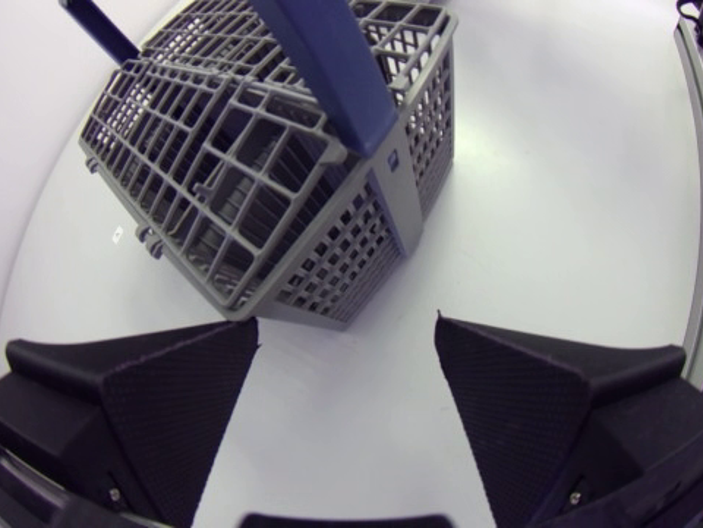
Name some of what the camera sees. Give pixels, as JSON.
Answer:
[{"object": "cutlery basket", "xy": [286, 233]}]

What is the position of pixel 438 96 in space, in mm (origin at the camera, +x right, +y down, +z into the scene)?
(40, -75, 133)

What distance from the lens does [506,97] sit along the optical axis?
0.219m

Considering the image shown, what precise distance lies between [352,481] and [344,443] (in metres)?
0.028

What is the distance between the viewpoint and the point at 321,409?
0.652 ft

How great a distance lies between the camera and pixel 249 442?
204 mm

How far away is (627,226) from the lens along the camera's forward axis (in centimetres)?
17.1

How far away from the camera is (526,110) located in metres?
0.211

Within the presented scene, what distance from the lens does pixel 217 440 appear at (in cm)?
8.0

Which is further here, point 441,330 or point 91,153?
point 91,153

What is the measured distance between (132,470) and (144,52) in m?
0.237

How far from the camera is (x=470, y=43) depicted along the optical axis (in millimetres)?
241

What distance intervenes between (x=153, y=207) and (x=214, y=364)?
0.081m

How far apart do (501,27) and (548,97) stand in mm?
101

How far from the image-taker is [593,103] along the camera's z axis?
196 millimetres

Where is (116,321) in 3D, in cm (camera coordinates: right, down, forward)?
(-23.2, 6.2, 26.7)

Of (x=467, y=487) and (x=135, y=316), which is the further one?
(x=135, y=316)

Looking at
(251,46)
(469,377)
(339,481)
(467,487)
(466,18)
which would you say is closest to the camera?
(469,377)
